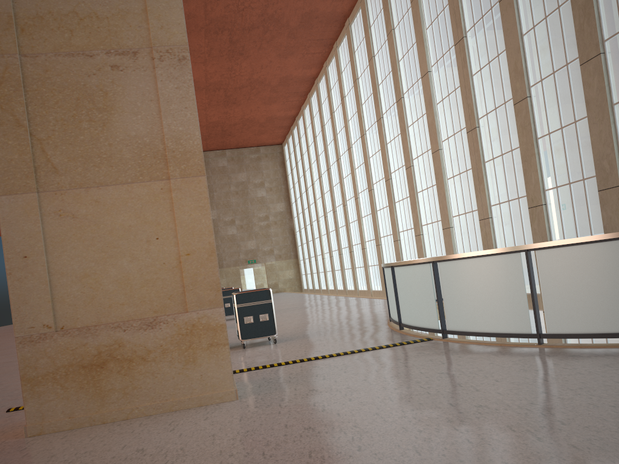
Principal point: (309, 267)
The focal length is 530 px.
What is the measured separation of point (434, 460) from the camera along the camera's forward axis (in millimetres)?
4728

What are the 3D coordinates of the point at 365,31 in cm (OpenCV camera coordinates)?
(322, -1361, 3085)

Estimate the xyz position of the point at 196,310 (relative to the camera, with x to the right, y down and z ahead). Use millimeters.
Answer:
(-1745, 675, 8235)

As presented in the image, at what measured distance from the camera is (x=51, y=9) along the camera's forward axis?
804 cm

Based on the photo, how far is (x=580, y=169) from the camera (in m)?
15.5

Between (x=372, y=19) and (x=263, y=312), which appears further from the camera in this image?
(x=372, y=19)

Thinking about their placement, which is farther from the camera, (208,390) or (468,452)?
(208,390)

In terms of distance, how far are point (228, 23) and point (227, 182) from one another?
100 feet

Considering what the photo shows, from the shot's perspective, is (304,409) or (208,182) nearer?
(304,409)

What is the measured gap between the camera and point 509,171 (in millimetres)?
18958

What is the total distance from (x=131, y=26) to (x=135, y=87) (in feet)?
3.09

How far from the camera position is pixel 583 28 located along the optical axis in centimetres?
1445

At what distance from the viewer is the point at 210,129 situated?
5335 cm

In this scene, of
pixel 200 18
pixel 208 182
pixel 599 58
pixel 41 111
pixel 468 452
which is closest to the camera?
pixel 468 452

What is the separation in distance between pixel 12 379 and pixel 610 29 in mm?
18474

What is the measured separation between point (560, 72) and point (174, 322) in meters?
13.8

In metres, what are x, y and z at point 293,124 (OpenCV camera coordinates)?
(-1.66, -14.81, 55.41)

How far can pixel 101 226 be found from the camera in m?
8.06

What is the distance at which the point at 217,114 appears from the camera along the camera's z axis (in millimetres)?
48984

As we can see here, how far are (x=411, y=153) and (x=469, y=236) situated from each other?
6648mm

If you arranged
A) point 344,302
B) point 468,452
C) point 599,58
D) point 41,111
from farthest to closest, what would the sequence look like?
1. point 344,302
2. point 599,58
3. point 41,111
4. point 468,452

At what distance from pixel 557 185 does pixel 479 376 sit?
11.1 meters

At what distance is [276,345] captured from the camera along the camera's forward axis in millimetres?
14187
